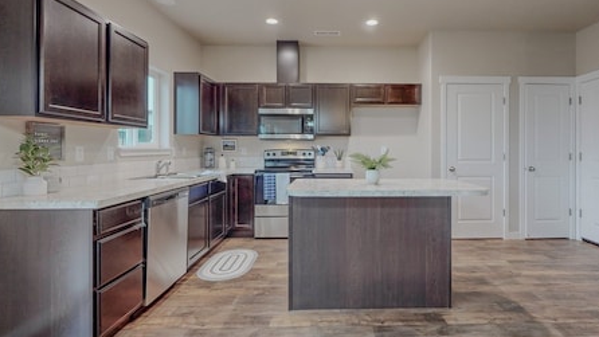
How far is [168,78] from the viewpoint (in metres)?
4.65

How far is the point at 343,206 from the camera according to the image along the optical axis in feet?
9.20

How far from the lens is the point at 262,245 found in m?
4.88

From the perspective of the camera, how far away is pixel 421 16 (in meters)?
4.18

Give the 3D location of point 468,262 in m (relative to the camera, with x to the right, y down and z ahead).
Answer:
(1.79, 0.99, 3.83)

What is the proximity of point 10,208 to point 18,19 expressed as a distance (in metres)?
1.04

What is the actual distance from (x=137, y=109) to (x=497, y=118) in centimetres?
421

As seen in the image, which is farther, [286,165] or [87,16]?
[286,165]

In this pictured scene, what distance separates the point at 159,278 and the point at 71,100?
1484 millimetres

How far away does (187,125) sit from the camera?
15.7ft

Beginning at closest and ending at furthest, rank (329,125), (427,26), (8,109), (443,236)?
(8,109), (443,236), (427,26), (329,125)

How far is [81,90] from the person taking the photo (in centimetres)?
258

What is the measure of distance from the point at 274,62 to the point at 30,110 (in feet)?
12.6

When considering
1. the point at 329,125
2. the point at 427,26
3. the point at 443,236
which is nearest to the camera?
the point at 443,236

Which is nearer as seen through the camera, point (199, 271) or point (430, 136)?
point (199, 271)

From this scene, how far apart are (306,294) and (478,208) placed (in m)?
3.04

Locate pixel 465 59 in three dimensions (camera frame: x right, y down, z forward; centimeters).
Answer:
(220, -144, 466)

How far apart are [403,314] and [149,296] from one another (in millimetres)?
1892

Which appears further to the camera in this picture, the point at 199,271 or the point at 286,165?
the point at 286,165

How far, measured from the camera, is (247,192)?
17.0ft

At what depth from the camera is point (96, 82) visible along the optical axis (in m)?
2.73

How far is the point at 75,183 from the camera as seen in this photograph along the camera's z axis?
303 centimetres

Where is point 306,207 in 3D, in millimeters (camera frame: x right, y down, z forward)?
(67, 287, 2822)
